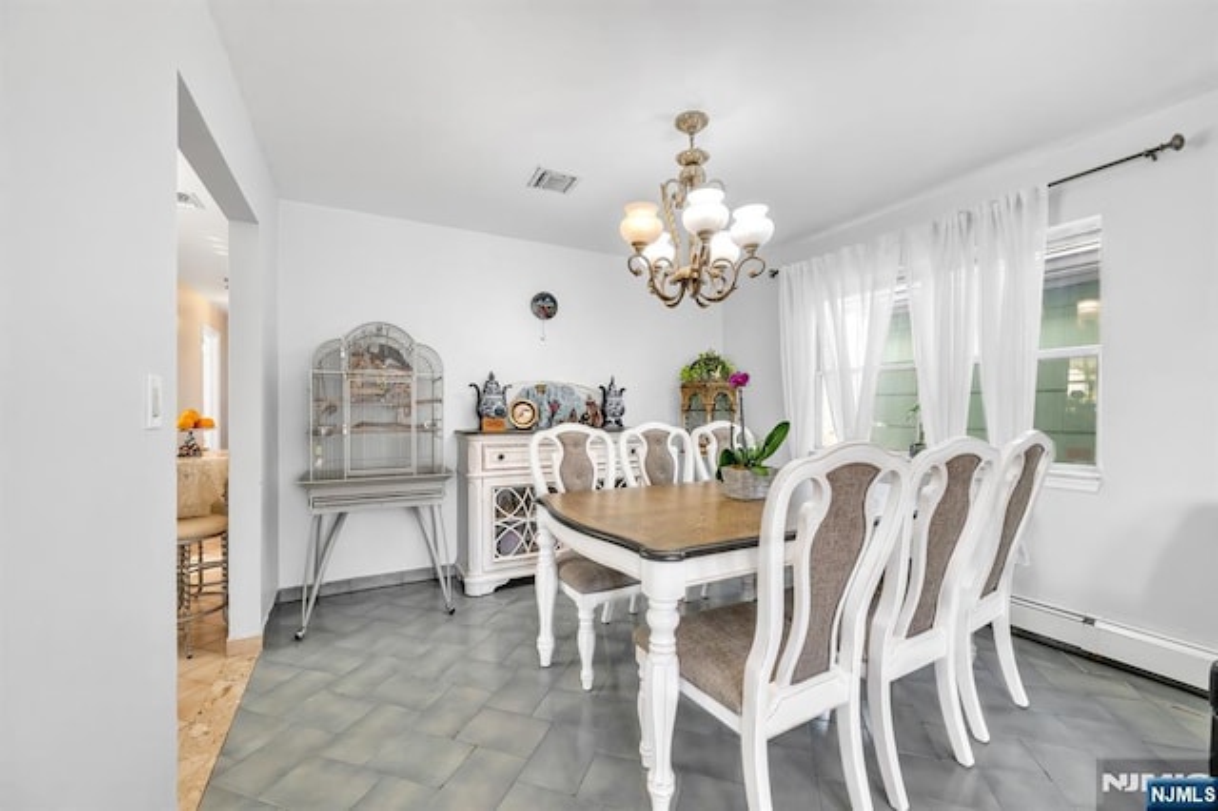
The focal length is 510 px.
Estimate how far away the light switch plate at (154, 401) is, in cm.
120.1
